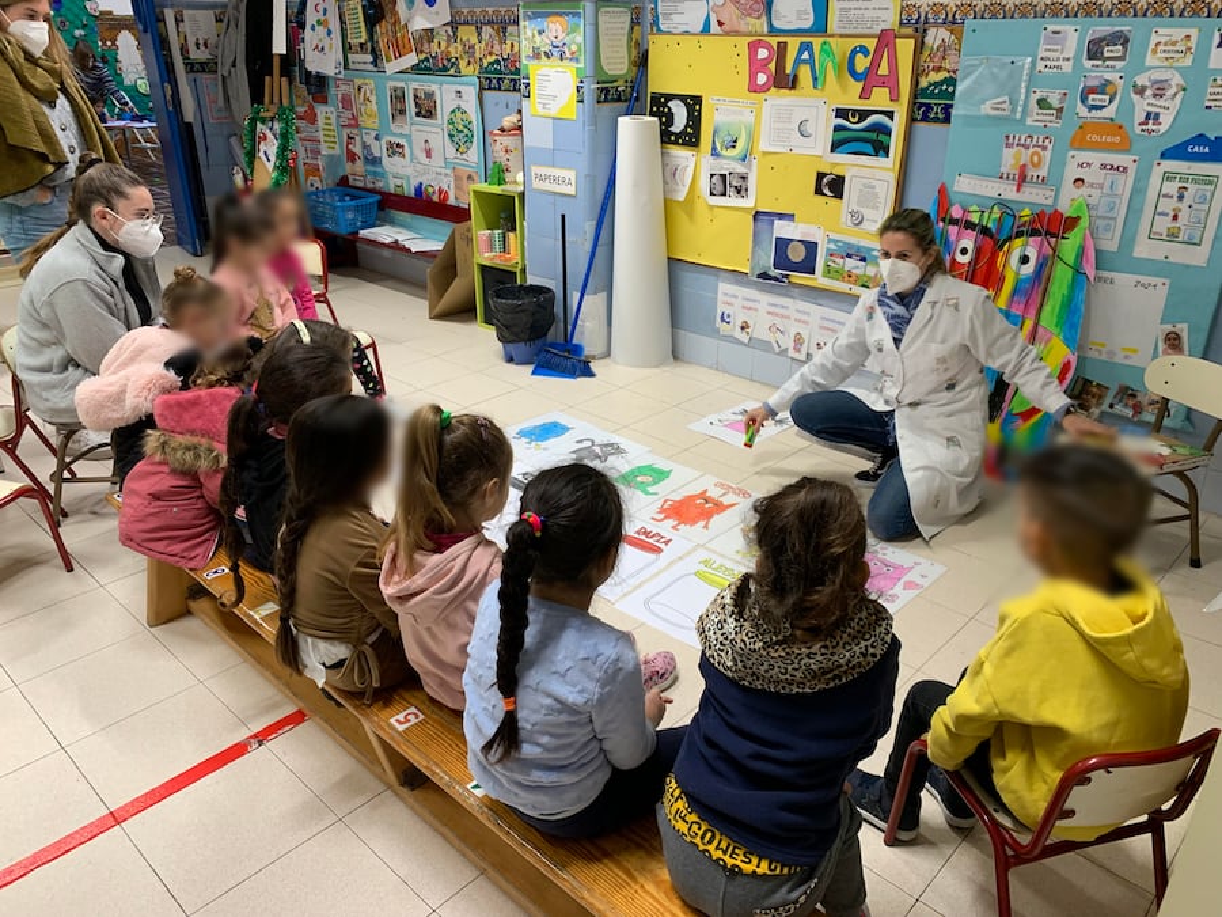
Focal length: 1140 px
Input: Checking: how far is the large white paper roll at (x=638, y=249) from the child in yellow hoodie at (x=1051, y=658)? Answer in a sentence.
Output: As the crow flies, the large white paper roll at (x=638, y=249) to the child in yellow hoodie at (x=1051, y=658) is 296 cm.
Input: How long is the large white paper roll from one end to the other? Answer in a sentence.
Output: Tip to tip, the large white paper roll measures about 100 cm.
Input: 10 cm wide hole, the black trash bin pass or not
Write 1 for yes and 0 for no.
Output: 0
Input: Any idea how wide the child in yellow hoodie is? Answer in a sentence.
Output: The child in yellow hoodie is roughly 34 cm across.
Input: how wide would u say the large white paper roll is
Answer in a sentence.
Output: Side to side, the width of the large white paper roll is about 21 cm.
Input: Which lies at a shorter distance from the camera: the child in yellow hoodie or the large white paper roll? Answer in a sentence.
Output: Comparing the child in yellow hoodie with the large white paper roll, the nearer to the camera is the child in yellow hoodie.
